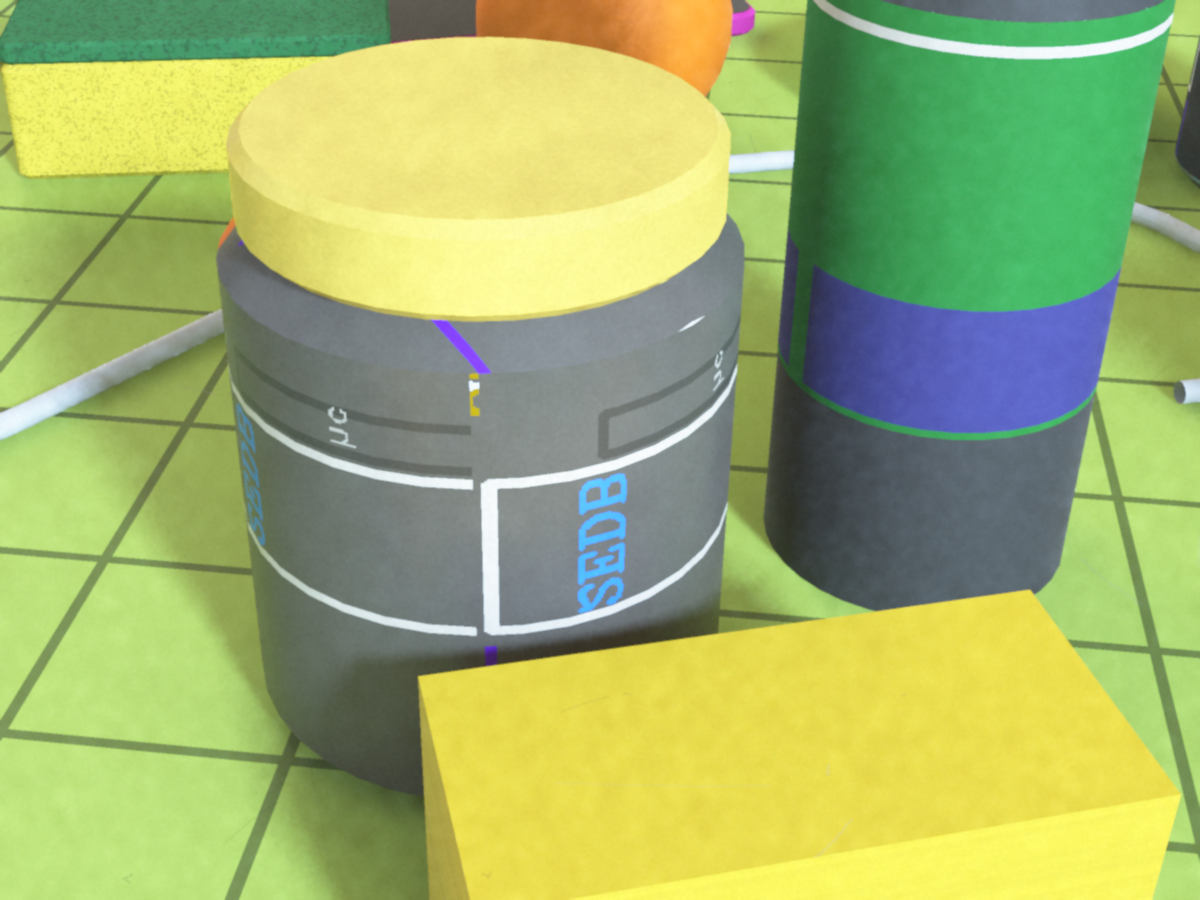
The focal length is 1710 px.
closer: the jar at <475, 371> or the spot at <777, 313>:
jar at <475, 371>
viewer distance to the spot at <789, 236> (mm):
310
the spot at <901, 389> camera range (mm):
296
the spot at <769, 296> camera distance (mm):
429
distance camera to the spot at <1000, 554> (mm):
315
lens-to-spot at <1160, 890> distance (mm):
265
